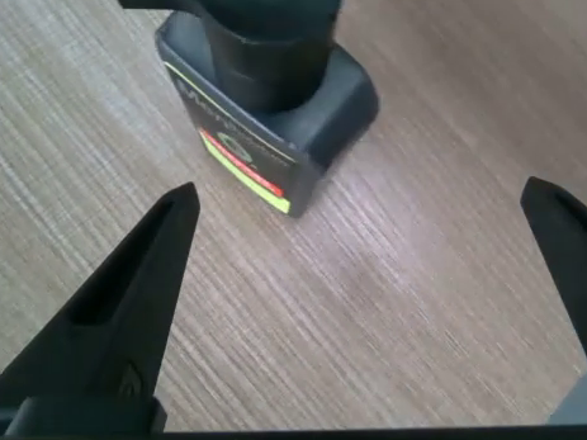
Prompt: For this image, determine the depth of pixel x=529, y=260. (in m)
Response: approx. 0.215 metres

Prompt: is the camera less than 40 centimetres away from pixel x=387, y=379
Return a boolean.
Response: true

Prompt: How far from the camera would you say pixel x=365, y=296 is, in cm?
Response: approx. 20.7 centimetres

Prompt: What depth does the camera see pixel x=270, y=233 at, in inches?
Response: approx. 8.2 inches

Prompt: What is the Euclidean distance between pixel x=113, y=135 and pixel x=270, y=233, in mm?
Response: approx. 92 millimetres

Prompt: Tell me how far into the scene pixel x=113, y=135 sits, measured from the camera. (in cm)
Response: approx. 21.3 centimetres

